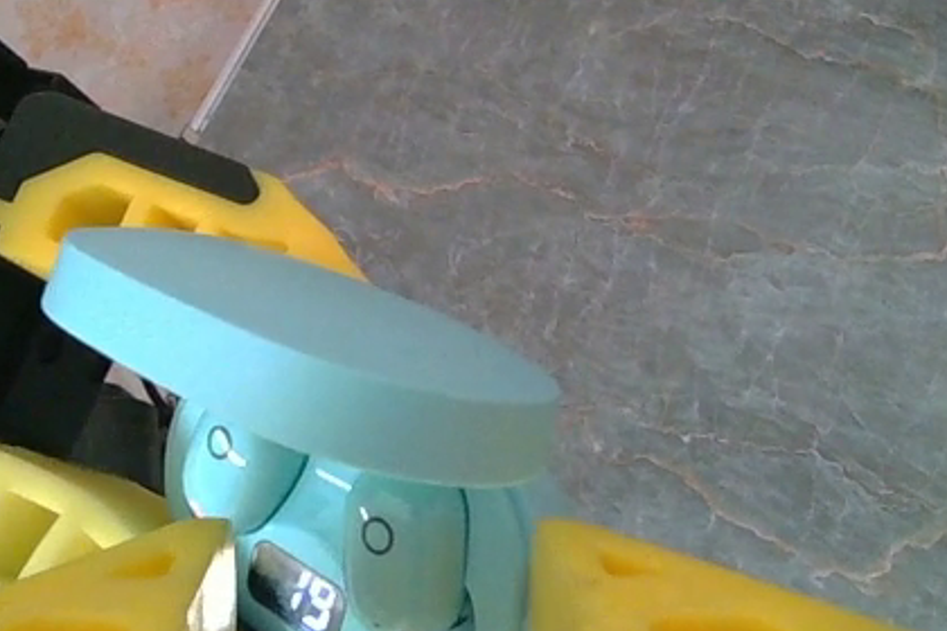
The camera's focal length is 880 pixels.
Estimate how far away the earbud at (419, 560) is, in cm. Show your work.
Physical size ≈ 1.4 cm
Edge pixels: (346, 560), (465, 560)
Apparent size = 465 − 346 = 119 px
Depth = focal length × physical size ÷ apparent size = 880 × 1.4 ÷ 119 = 10.4 cm
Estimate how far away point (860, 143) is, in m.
0.346
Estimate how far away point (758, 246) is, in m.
0.362
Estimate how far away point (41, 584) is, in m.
0.075
